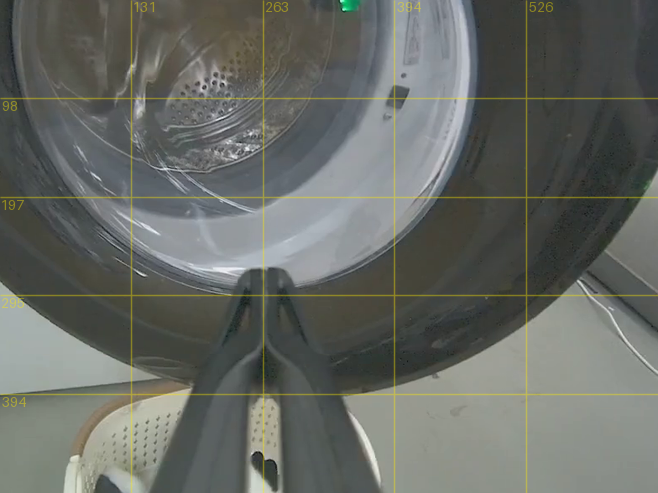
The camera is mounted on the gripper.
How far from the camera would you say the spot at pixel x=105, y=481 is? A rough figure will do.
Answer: 0.44 m from the camera.
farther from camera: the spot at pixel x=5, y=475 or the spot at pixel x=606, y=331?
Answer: The spot at pixel x=606, y=331.
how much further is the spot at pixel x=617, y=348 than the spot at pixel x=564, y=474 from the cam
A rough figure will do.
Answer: Close to 0.38 m.
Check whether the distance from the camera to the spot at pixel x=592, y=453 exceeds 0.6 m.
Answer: Yep
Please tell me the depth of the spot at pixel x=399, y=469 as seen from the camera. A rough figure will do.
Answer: I'd estimate 0.65 m.
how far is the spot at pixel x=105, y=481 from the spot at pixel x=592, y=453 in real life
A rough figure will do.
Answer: Roughly 0.85 m in a straight line.
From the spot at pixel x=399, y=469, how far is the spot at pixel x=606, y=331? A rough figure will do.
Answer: It's about 0.84 m.
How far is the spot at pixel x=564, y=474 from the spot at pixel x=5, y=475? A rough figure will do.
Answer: Approximately 0.87 m.
